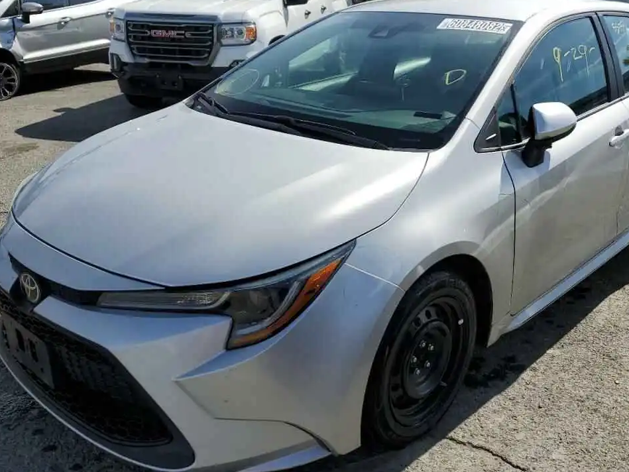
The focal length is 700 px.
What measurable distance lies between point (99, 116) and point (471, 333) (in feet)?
22.2

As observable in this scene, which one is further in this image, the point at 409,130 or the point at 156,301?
the point at 409,130

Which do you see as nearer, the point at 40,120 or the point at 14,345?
the point at 14,345

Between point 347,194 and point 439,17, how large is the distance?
1.45 metres

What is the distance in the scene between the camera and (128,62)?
7.95 m

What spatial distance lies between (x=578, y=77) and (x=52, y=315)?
266 centimetres

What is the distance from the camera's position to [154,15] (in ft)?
25.9

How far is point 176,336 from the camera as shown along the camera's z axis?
2142 millimetres

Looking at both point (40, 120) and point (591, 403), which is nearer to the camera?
point (591, 403)

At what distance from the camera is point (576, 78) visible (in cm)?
341

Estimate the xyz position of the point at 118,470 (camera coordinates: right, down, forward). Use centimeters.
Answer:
(-73, 88, 268)

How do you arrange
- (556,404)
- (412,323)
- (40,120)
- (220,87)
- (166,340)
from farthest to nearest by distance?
(40,120)
(220,87)
(556,404)
(412,323)
(166,340)

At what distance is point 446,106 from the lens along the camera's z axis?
9.66 ft

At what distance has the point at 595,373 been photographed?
3.24 meters

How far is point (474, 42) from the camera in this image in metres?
3.19

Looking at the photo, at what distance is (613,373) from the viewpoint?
3244mm

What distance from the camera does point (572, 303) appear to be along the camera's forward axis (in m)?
3.89

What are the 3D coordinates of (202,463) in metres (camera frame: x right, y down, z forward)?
(-0.35, 0.71, 2.23)

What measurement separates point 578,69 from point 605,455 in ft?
6.08

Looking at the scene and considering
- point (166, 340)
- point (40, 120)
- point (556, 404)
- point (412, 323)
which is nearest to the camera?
point (166, 340)

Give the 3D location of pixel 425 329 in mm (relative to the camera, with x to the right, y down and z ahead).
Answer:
(417, 350, 2601)

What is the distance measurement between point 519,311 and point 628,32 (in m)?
1.97

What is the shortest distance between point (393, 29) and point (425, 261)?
1574 mm
